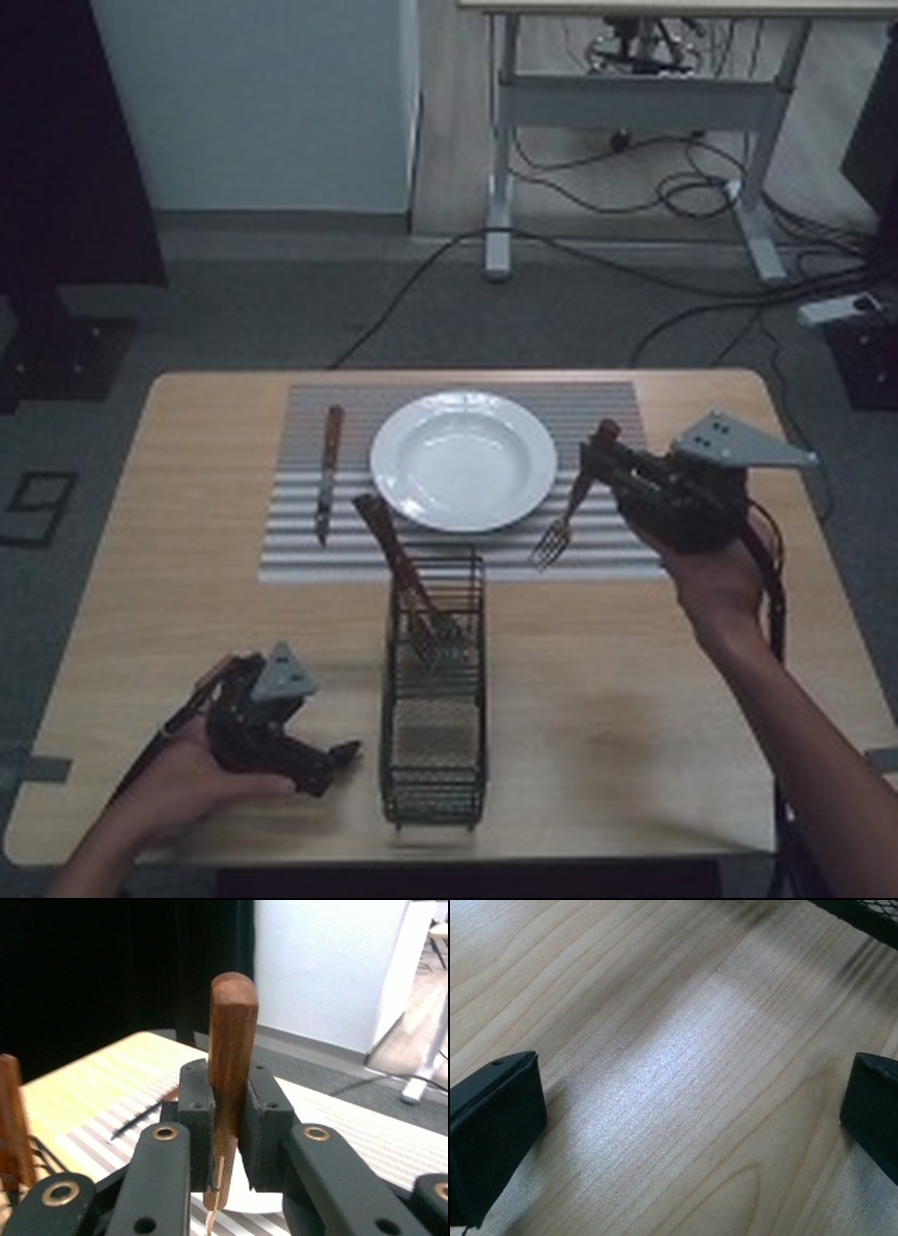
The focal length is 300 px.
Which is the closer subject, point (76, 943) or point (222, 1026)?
point (222, 1026)

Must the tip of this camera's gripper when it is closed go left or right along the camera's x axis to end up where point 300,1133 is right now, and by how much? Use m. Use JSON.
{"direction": "right", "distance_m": 0.020}

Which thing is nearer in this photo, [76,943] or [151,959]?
[76,943]

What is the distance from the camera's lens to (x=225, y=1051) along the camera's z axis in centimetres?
8.1

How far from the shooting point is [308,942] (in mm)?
1684

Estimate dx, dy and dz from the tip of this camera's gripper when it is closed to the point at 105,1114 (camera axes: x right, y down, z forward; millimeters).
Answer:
(-181, 64, 341)

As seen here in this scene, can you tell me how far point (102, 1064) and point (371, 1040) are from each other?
60.21 inches

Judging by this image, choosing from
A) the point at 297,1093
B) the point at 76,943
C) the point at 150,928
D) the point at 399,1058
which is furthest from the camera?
the point at 399,1058

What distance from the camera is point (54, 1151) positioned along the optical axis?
15.34 inches

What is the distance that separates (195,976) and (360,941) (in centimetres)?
82.4

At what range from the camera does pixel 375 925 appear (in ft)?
4.856

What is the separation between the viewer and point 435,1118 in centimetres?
138.2

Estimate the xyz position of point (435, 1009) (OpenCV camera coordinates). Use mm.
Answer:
(1568, -432, 2411)

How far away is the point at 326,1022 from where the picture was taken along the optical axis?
71.40 inches

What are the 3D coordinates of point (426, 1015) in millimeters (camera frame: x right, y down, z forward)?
(1449, -378, 2329)

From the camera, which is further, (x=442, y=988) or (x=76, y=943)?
(x=442, y=988)

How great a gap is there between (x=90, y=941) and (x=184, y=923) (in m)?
0.457

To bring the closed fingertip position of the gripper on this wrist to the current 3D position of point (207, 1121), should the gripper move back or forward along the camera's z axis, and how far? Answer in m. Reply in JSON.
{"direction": "back", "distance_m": 0.036}

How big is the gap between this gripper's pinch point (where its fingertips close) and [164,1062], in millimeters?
490

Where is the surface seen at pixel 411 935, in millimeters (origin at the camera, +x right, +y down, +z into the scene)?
(967, -689, 1675)

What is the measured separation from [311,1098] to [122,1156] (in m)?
0.295

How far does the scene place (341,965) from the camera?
1641mm

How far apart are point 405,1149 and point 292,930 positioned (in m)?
1.571

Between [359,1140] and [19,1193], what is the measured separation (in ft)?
1.255

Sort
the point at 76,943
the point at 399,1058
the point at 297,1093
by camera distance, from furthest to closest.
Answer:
the point at 399,1058
the point at 76,943
the point at 297,1093

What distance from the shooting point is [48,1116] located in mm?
452

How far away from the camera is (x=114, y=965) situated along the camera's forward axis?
51.90 inches
